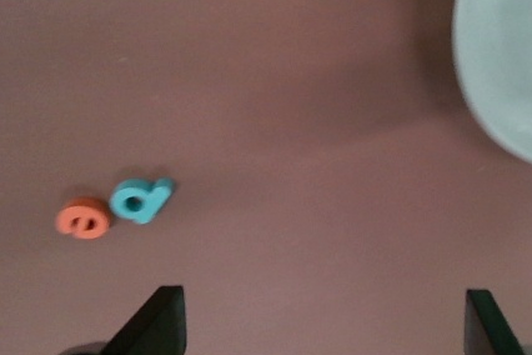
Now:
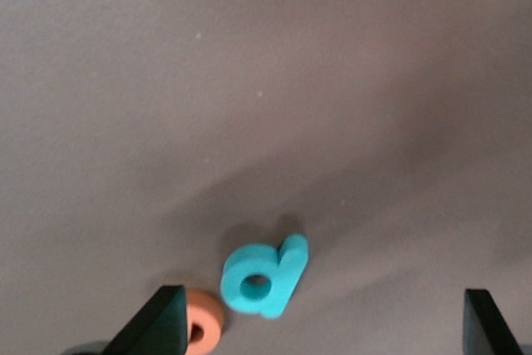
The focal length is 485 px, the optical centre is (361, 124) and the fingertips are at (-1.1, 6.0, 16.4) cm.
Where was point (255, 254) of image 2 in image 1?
[137, 185]
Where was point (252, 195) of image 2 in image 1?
[141, 151]
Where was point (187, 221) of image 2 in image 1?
[96, 157]
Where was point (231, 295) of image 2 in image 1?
[116, 206]
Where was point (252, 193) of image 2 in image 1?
[142, 150]
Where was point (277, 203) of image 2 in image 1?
[157, 158]
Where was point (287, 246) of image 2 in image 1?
[158, 184]
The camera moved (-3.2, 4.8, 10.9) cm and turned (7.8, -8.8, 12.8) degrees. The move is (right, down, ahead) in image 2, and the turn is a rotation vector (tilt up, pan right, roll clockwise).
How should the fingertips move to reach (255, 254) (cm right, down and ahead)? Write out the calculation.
Match in image 1: (137, 185)
Lens distortion: small
With the camera's turn undone = (137, 185) rotated by (-7.8, 8.8, -12.8) degrees = (241, 288)
Parallax in y = 288 − 254 = 34 px
Pixels from centre = 288 − 124 = 164 px
Depth = (focal length × move down − pixels from centre × move ahead) ÷ parallax = (485 × 4.8 − 164 × 10.9) ÷ 34 = (2328 − 1787.6) ÷ 34 = 540.4 ÷ 34 = 15.9 cm
Right of the camera = (x − centre x) × depth ÷ focal length = (255 − 361) × 15.9 ÷ 485 = -3.5 cm
Down from the camera = (y − centre y) × depth ÷ focal length = (254 − 124) × 15.9 ÷ 485 = 4.3 cm
From the fingertips = (right, down, depth) − fingertips = (-3.5, 4.3, 15.9) − (-1.1, 6.0, 16.4) = (-2.4, -1.7, -0.5) cm
Is that point where the fingertips would close? maybe
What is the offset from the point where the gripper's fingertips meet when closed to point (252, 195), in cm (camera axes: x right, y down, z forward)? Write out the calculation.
Match in image 1: (141, 151)
Lens distortion: small
With the camera's turn undone = (141, 151) rotated by (-7.8, 8.8, -12.8) degrees = (239, 253)
Parallax in y = 253 − 195 = 58 px
Pixels from centre = 253 − 124 = 129 px
Depth = (focal length × move down − pixels from centre × move ahead) ÷ parallax = (485 × 4.8 − 129 × 10.9) ÷ 58 = (2328 − 1406.1) ÷ 58 = 921.9 ÷ 58 = 15.9 cm
Right of the camera = (x − centre x) × depth ÷ focal length = (252 − 361) × 15.9 ÷ 485 = -3.6 cm
Down from the camera = (y − centre y) × depth ÷ focal length = (195 − 124) × 15.9 ÷ 485 = 2.3 cm
From the fingertips = (right, down, depth) − fingertips = (-3.6, 2.3, 15.9) − (-1.1, 6.0, 16.4) = (-2.5, -3.7, -0.5) cm
Is that point where the fingertips would close? no
